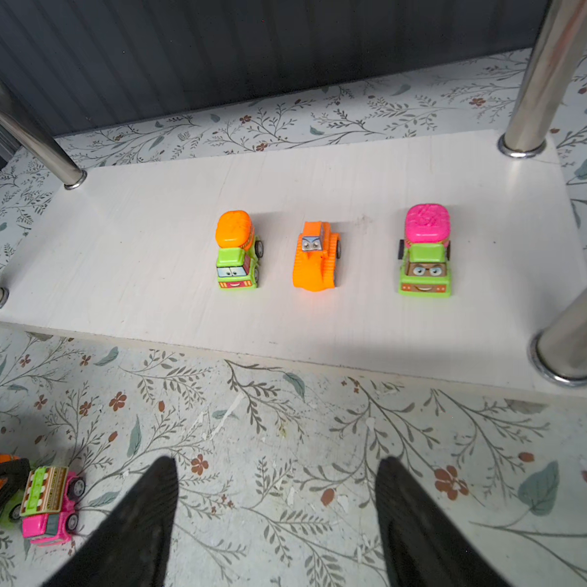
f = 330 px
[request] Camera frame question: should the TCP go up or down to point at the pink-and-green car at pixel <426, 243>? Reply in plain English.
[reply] Shift up.
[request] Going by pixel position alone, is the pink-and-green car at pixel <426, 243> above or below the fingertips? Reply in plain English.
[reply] In the 2D image, the pink-and-green car at pixel <426, 243> is above the fingertips.
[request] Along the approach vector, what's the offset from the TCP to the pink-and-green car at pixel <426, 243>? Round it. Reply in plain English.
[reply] Still 0.12 meters.
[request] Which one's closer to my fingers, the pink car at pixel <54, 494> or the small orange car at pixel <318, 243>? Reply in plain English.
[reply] The small orange car, it's closer.
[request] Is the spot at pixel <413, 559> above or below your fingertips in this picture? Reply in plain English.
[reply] In the picture, the spot at pixel <413, 559> is below the fingertips.
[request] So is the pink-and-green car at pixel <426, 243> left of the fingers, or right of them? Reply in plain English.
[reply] I'd say right.
